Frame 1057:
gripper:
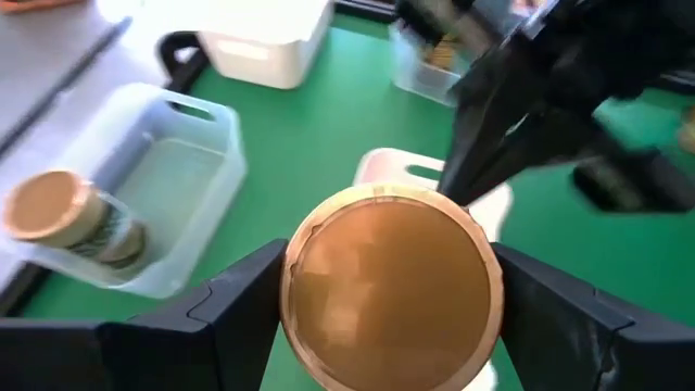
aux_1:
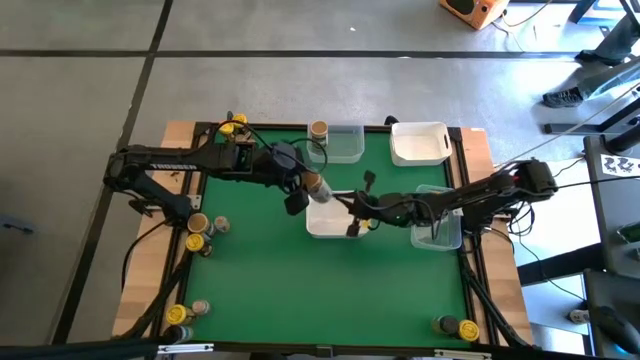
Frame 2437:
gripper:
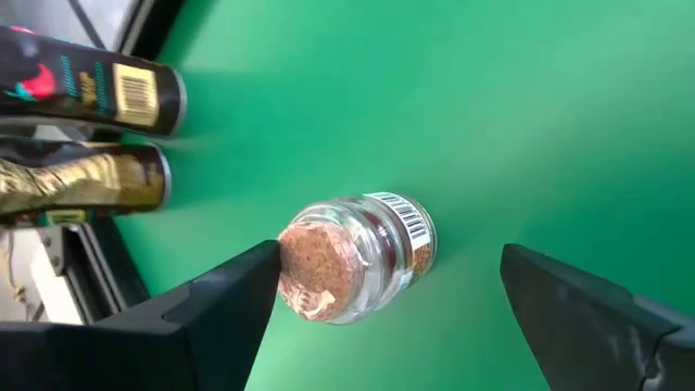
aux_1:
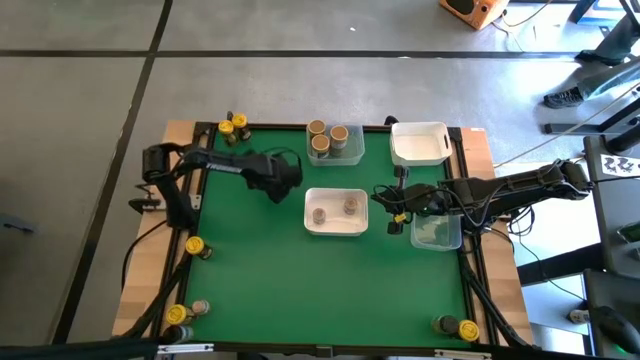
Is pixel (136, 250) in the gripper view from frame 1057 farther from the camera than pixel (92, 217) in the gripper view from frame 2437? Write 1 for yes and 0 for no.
1
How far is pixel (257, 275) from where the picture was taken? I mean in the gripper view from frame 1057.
~0.08 metres
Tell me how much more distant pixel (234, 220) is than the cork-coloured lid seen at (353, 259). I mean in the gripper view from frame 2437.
~0.09 metres
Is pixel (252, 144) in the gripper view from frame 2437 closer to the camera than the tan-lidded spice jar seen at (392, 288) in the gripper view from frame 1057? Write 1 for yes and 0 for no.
0
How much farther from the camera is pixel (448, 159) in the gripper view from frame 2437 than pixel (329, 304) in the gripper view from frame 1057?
0.04 metres
